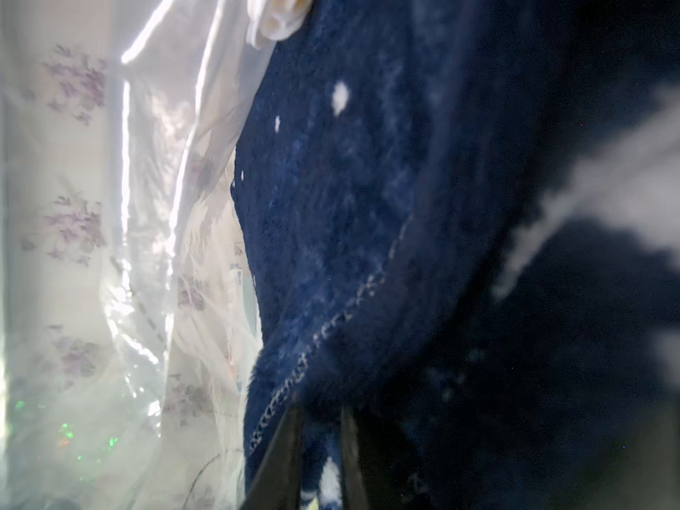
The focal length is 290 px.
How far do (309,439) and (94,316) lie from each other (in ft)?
1.888

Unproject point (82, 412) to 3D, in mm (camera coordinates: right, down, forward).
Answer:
(-464, 264, 472)

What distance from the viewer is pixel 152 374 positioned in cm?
52.4

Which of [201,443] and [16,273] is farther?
[201,443]

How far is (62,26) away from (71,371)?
541 millimetres

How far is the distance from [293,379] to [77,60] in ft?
2.107

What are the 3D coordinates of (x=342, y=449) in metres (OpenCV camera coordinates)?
(0.000, 0.047, 0.075)

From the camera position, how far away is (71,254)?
450 mm

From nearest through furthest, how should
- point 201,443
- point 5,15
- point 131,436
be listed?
1. point 5,15
2. point 131,436
3. point 201,443

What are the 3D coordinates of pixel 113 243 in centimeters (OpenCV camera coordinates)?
(-41.0, -1.9, 47.9)

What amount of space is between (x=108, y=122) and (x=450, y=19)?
0.614 m

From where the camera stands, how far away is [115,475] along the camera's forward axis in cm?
50.3

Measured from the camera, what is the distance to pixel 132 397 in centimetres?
51.1

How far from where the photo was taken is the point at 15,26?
391 mm

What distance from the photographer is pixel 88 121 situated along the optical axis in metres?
0.449

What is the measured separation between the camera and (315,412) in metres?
0.090

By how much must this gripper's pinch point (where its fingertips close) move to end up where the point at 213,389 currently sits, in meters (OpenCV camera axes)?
(-0.261, 0.215, 0.488)

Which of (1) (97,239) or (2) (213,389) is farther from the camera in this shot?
(2) (213,389)

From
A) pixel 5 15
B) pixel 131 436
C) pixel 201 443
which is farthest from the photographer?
pixel 201 443

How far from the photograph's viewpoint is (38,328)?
0.433 m

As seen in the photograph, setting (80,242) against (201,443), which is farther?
(201,443)

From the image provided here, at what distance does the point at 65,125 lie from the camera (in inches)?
17.05

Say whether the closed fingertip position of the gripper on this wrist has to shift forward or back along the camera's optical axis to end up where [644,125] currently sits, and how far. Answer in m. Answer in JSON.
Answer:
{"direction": "back", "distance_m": 0.045}

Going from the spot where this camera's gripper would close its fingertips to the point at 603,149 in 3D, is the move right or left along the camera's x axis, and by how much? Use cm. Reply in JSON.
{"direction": "right", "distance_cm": 5.3}

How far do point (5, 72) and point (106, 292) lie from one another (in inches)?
13.44

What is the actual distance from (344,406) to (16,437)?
0.672 metres

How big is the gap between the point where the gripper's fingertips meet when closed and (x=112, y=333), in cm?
57.6
